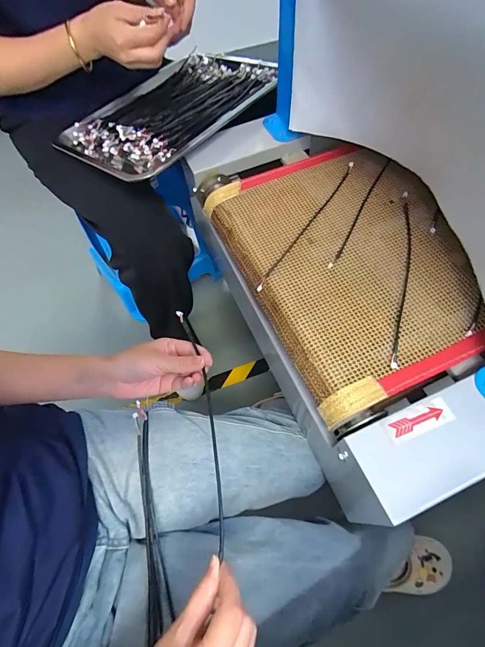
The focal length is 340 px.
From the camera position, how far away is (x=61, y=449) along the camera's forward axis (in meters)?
0.376

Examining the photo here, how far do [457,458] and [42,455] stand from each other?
0.416 meters

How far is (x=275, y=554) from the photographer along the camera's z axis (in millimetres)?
416

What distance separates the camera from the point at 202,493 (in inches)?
17.27

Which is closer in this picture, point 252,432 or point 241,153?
point 252,432

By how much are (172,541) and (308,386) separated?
0.810ft

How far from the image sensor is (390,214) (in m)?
0.503

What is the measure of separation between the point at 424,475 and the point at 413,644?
58.0cm

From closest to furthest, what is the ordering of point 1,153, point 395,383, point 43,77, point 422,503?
point 422,503, point 395,383, point 43,77, point 1,153

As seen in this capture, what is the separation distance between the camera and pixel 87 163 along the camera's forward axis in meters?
0.570

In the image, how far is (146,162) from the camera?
572 millimetres

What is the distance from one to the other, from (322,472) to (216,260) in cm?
71.8

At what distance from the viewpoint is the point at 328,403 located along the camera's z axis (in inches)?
15.19

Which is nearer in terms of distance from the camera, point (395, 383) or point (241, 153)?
point (395, 383)

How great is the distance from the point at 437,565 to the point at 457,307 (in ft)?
2.093

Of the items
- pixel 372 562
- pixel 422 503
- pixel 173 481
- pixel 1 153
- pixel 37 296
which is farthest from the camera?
pixel 37 296

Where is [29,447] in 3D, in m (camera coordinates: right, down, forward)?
(-0.217, 0.126, 0.349)

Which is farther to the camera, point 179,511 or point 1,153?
point 1,153

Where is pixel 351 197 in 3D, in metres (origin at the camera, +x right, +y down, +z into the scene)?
(0.166, -0.191, 0.523)

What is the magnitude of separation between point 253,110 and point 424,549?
38.10 inches

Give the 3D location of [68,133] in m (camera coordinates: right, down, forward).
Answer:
(-0.329, -0.360, 0.650)

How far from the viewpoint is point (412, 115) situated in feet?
1.424

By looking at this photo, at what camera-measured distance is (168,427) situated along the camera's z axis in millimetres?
460
